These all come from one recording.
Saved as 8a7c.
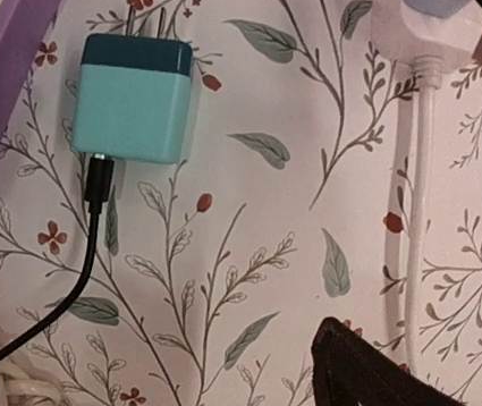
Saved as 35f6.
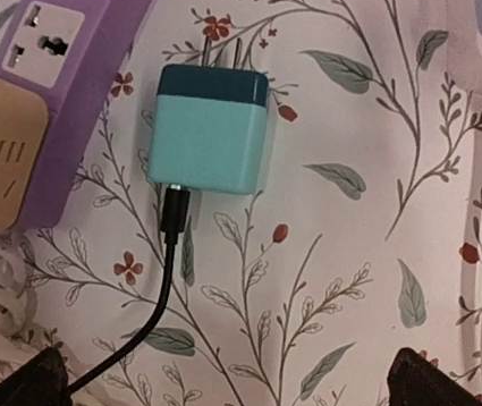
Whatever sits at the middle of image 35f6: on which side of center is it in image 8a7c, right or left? Left
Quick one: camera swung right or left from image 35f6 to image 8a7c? Right
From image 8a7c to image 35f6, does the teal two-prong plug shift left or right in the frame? Right
